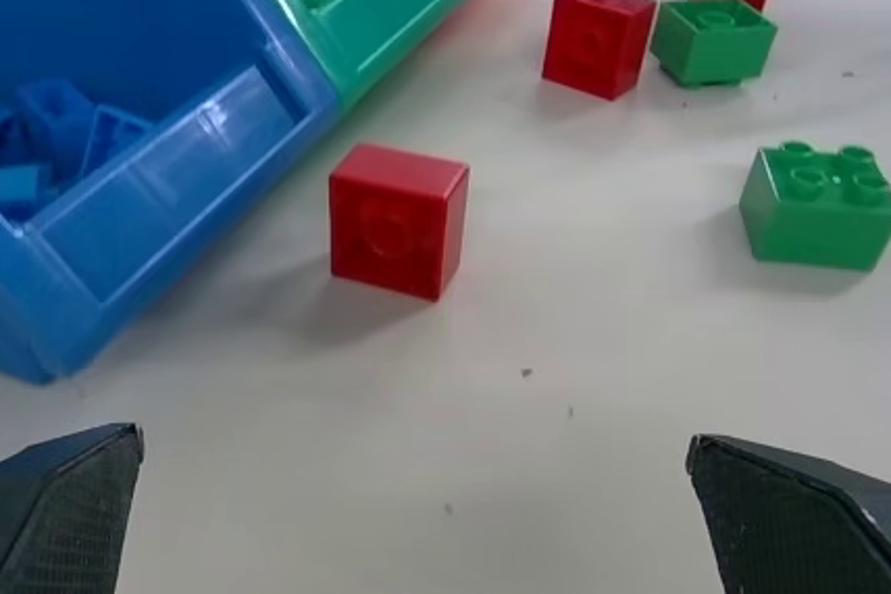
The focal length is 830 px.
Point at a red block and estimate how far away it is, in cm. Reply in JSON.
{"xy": [394, 203], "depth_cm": 20.4}
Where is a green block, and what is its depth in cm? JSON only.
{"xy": [821, 209], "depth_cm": 21.8}
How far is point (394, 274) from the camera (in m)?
0.22
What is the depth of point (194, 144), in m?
0.20
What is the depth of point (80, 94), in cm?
24.6
